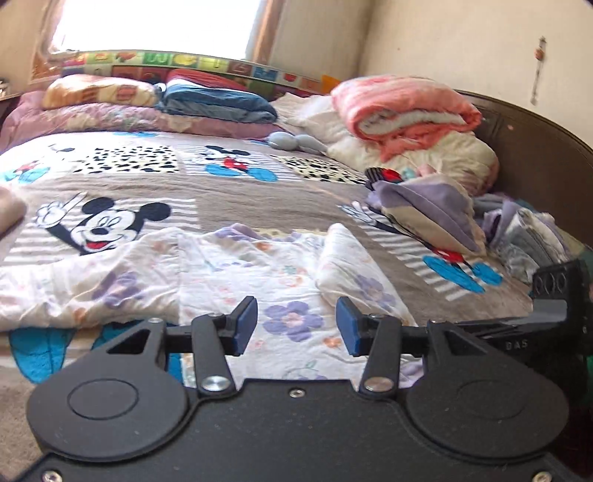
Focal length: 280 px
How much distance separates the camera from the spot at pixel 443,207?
0.559 meters
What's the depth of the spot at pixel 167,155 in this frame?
0.701 meters
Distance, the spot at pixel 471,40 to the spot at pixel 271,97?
1.311 meters
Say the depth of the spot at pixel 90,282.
0.204 meters
